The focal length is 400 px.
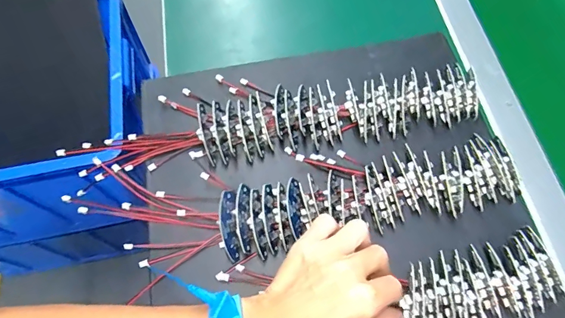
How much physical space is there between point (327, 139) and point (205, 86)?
0.154 m

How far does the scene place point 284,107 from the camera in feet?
1.341

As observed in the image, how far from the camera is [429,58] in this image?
0.454 metres

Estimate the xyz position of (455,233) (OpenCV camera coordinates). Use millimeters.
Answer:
(164, 71, 376)

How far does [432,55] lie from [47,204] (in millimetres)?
692

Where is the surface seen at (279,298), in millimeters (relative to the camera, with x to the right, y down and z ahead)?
(-2, 102, 290)

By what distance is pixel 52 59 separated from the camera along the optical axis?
0.915 m

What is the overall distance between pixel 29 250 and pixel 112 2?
60.2 cm

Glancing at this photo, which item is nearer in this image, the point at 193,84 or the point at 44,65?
the point at 193,84

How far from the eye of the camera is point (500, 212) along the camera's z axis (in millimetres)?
381

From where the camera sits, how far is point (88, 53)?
93.2 cm

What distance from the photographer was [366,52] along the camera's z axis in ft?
1.529

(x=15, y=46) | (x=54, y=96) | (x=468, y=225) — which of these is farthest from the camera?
(x=54, y=96)

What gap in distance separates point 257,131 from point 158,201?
12.1 cm

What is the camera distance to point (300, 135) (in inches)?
16.28

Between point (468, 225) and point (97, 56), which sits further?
point (97, 56)

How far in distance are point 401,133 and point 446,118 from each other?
0.051 m

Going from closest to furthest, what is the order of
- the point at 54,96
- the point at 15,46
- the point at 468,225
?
the point at 468,225 → the point at 15,46 → the point at 54,96

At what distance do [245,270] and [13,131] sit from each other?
36.40 inches

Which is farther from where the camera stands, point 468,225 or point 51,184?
point 51,184

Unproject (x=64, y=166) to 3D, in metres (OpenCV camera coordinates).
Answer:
(-0.336, 0.011, 0.609)

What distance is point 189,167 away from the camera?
41.4 cm

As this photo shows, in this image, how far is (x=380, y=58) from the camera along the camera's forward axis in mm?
464
